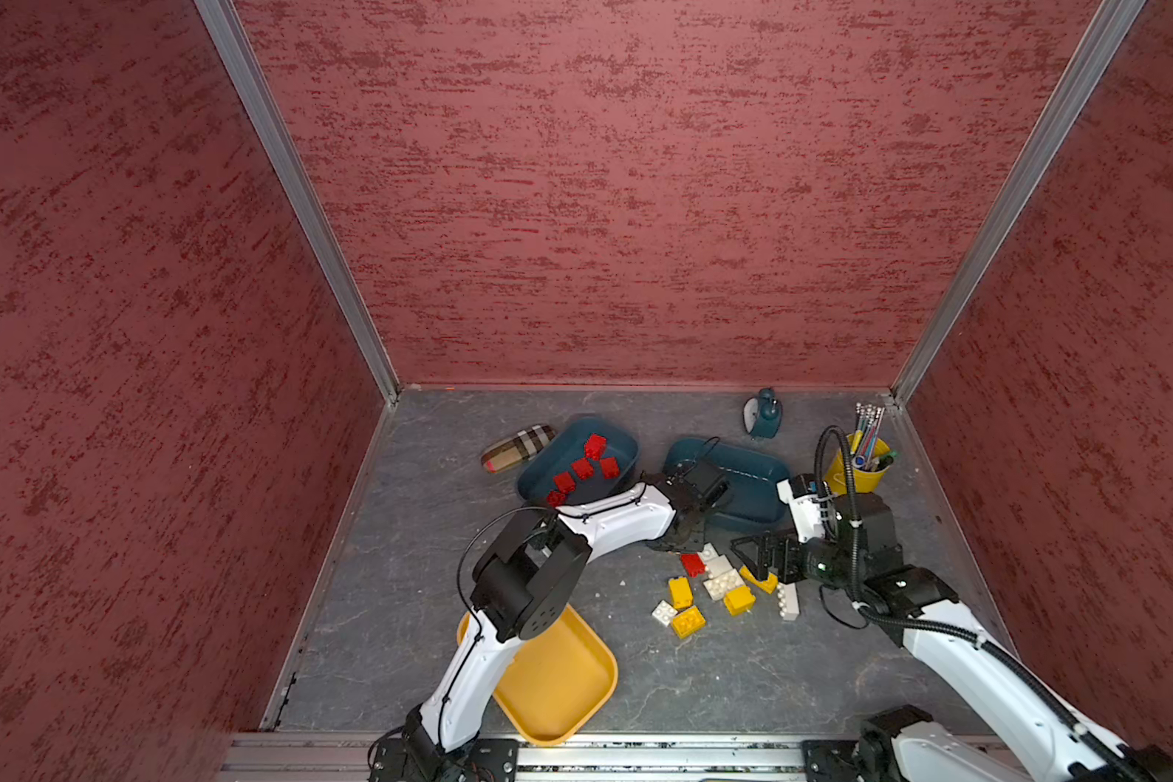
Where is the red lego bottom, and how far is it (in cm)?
(595, 446), 109.8 cm
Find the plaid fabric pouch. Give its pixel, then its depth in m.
(516, 448), 1.096 m
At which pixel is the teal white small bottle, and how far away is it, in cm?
(762, 414), 110.3 cm
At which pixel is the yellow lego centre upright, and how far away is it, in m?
(680, 592), 0.900 m
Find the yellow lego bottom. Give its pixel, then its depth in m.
(687, 623), 0.888 m
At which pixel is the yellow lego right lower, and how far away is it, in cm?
(740, 599), 89.9 cm
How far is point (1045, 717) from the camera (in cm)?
45.1
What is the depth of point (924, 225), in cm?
97.9
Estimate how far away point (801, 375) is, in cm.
126.5
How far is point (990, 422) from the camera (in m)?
1.005
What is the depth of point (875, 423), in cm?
97.9
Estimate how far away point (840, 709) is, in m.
0.813
